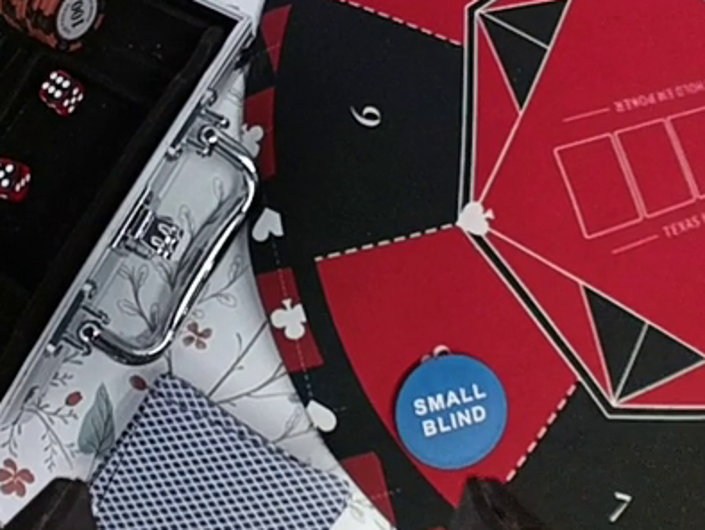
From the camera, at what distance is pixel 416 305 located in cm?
26.0

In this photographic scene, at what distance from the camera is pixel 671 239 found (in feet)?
0.91

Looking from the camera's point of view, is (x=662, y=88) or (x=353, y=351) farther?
(x=662, y=88)

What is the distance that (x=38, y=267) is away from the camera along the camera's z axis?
0.801 ft

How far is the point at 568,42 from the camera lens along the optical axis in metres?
0.29

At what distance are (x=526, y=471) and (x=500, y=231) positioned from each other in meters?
0.11

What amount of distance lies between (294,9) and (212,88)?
69 mm

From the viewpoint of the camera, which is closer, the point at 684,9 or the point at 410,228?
the point at 410,228

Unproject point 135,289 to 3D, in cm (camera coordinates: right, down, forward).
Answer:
(-9.4, 1.2, 25.4)

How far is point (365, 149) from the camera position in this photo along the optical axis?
0.883 feet

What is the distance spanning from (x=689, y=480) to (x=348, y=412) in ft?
0.57

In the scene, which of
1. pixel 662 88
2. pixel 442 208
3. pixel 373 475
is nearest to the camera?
pixel 373 475

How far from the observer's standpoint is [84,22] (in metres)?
0.26

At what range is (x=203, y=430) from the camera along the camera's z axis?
0.733 ft

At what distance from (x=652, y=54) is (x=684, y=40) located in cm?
2.9

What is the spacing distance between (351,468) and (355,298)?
0.07m

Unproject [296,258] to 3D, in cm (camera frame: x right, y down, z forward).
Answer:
(-2.3, -0.3, 25.3)

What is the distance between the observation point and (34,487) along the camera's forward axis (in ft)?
0.77

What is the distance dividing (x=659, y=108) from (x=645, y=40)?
0.04 m

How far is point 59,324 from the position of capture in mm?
218

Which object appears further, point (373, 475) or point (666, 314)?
point (666, 314)

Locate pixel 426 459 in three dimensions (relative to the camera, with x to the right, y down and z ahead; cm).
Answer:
(3.2, 8.1, 24.8)

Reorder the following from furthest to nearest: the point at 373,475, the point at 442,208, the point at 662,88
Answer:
the point at 662,88, the point at 442,208, the point at 373,475
